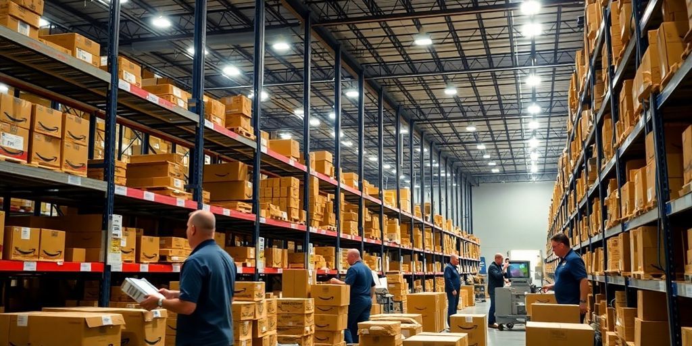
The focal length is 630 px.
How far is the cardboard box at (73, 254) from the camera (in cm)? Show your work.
Opposite edges: (64, 255), (85, 255)
Physical span ≈ 20.4 cm
Span in the image = 85 - 64 = 21 px
Depth = focal length · physical span / span in the image = 630 · 20.4 / 21 = 612.0 cm
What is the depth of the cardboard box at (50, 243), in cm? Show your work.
Opposite edges: (52, 229), (52, 261)
Physical span ≈ 29.7 cm
Span in the image = 261 - 229 = 32 px
Depth = focal length · physical span / span in the image = 630 · 29.7 / 32 = 584.7 cm
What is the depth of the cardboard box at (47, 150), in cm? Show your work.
Opposite edges: (45, 134), (46, 167)
Physical span ≈ 29.5 cm
Span in the image = √((46 - 45)² + (167 - 134)²) = 33 px
Depth = focal length · physical span / span in the image = 630 · 29.5 / 33 = 563.2 cm
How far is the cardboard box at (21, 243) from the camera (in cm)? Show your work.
Opposite edges: (3, 243), (39, 243)
Physical span ≈ 31.3 cm
Span in the image = 39 - 3 = 36 px
Depth = focal length · physical span / span in the image = 630 · 31.3 / 36 = 547.8 cm
